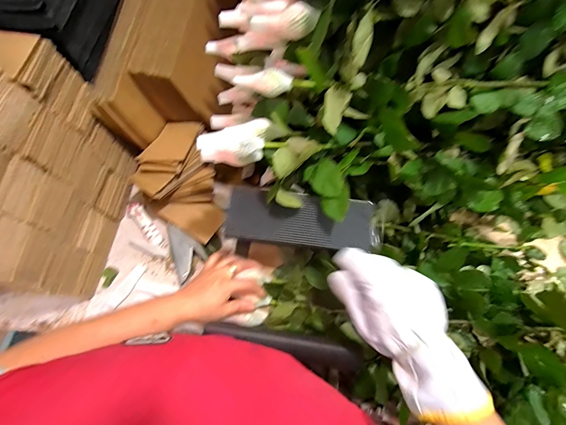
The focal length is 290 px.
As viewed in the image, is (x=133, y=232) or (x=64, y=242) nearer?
(x=64, y=242)

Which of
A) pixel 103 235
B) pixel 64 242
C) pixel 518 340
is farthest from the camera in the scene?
pixel 103 235

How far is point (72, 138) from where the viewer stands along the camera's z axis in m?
0.467

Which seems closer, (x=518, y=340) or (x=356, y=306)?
(x=356, y=306)

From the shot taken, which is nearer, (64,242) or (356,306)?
(356,306)

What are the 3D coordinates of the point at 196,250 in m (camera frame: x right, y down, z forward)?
(-0.179, 0.078, 0.595)

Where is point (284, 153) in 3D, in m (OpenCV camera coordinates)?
(0.002, -0.072, 0.351)

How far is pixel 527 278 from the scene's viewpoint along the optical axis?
0.580 m

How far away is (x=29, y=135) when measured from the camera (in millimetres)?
402

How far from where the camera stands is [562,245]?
2.062 ft

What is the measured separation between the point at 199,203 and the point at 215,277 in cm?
23.0

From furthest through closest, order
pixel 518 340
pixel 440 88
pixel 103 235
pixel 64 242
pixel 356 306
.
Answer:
pixel 103 235 → pixel 64 242 → pixel 518 340 → pixel 440 88 → pixel 356 306

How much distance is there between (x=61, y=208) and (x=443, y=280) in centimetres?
62.9

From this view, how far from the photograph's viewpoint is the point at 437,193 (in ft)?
1.437

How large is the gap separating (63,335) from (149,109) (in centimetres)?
43.3

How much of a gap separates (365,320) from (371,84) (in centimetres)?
29.6

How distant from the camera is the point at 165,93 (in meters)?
0.572

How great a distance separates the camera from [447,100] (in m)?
0.390

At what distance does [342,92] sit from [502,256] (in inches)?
20.11

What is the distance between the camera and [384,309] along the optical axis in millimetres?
309

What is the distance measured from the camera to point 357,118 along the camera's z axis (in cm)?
39.1

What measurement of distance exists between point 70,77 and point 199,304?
42.0 cm

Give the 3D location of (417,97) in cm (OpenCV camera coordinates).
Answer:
(18.3, -15.7, 38.9)
